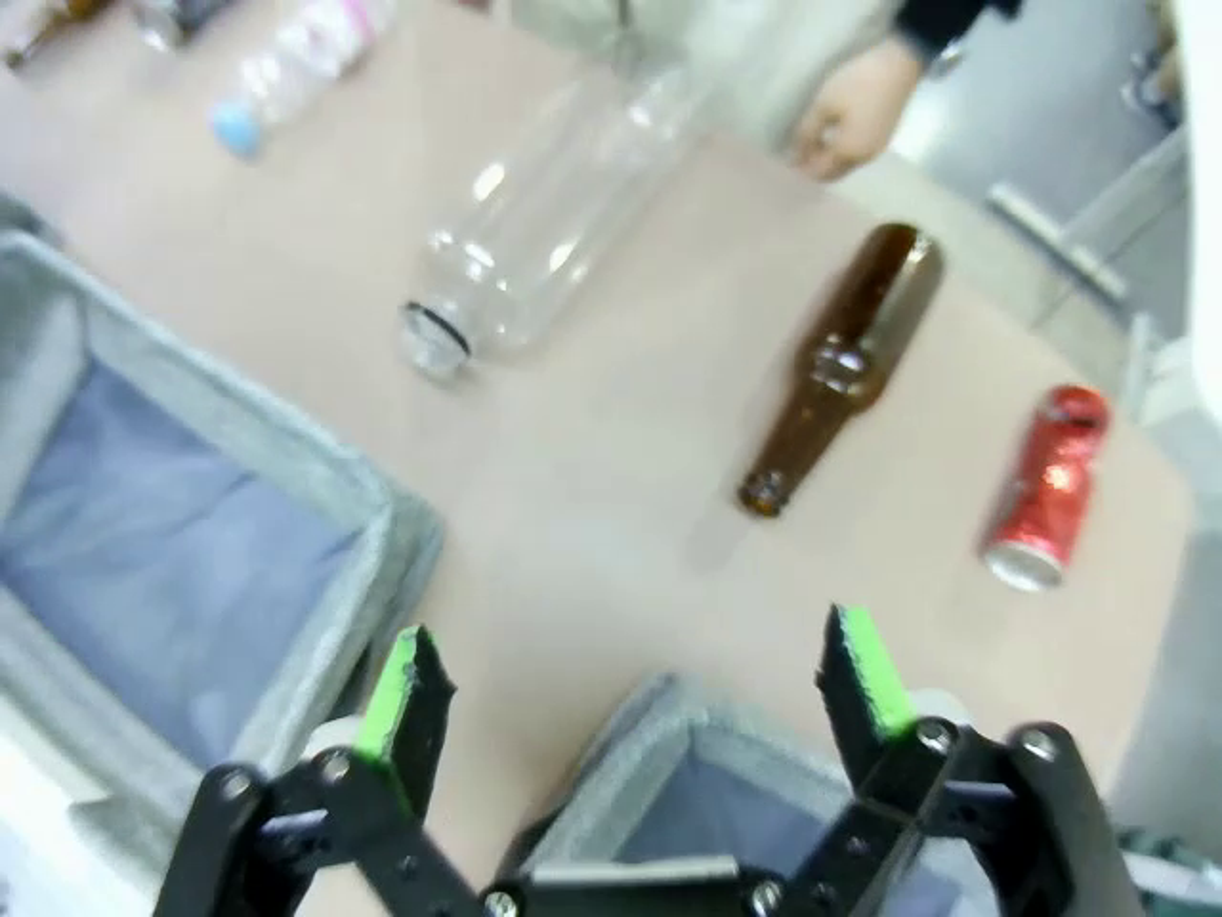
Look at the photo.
The brown bottle at (850, 352) is roughly 4.8 centimeters across.
